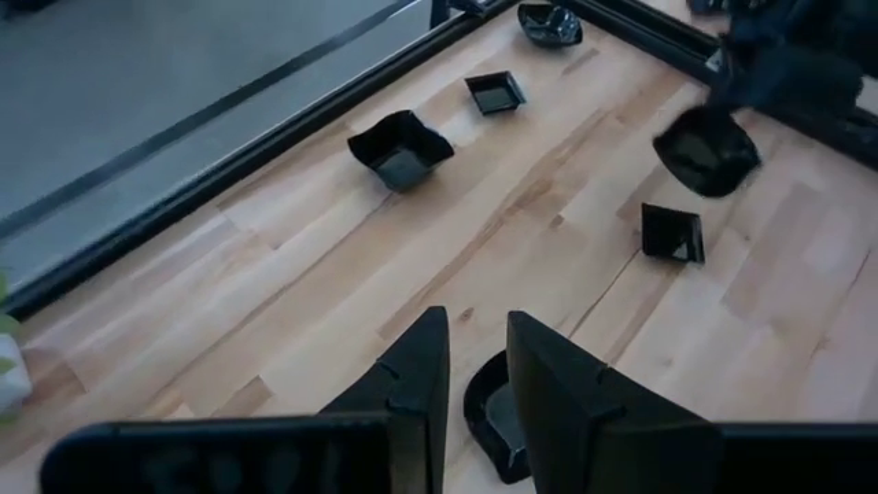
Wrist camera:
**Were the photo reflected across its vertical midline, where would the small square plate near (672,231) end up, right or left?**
left

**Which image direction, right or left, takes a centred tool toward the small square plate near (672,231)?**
right

